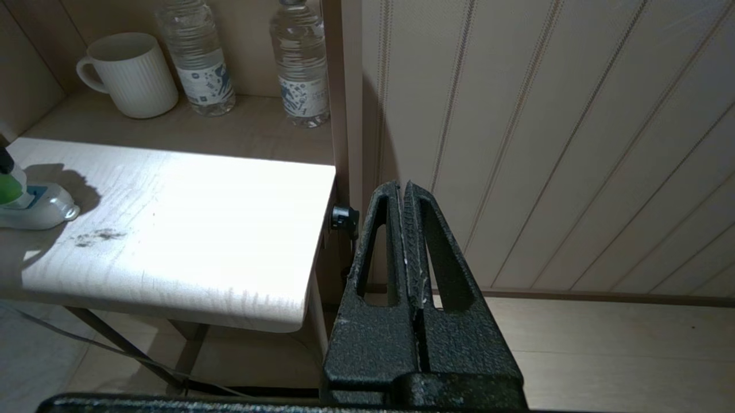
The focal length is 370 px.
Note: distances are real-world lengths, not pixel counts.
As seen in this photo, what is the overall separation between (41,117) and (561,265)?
3.682 feet

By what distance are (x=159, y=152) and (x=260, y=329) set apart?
300 mm

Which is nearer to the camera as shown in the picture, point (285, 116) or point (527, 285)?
point (285, 116)

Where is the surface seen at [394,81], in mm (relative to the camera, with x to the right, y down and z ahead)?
(46, -208, 614)

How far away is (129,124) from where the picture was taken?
1.835 feet

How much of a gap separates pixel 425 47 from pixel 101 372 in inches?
46.61

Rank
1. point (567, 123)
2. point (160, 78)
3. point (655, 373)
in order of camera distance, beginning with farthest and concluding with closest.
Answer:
point (655, 373)
point (567, 123)
point (160, 78)

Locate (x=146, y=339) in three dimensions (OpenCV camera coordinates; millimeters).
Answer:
(-641, 389, 1067)

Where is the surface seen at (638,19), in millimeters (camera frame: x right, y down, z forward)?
(381, -263, 511)

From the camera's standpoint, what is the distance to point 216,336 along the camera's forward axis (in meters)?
1.08

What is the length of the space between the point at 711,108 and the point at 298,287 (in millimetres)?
716

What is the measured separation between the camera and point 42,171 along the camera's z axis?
491 millimetres

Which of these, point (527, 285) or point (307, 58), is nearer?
point (307, 58)

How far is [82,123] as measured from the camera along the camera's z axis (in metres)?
0.56

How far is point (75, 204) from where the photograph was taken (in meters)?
0.45

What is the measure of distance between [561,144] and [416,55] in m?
0.33

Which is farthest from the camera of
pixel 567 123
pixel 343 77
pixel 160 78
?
pixel 567 123

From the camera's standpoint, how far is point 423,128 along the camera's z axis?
684 millimetres

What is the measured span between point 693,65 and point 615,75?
105 millimetres

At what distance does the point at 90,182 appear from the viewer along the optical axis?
479 millimetres

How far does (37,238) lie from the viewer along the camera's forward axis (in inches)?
16.66

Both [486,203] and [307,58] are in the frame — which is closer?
[307,58]

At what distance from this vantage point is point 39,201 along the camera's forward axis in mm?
420
